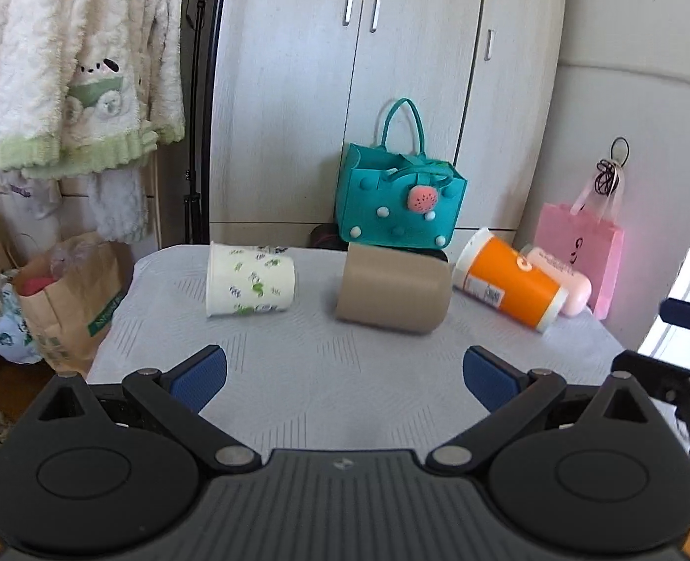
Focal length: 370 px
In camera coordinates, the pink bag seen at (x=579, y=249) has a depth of 0.886 m.
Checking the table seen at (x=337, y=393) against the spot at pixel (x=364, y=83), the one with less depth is the table seen at (x=337, y=393).
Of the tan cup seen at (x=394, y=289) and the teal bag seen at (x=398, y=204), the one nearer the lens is the tan cup.
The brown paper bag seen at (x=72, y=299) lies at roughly 0.721 m from the camera.
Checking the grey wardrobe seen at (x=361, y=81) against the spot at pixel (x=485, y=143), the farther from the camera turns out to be the spot at pixel (x=485, y=143).
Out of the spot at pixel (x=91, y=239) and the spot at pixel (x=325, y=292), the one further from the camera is the spot at pixel (x=91, y=239).
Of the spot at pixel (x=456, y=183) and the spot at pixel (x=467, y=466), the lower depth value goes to the spot at pixel (x=467, y=466).
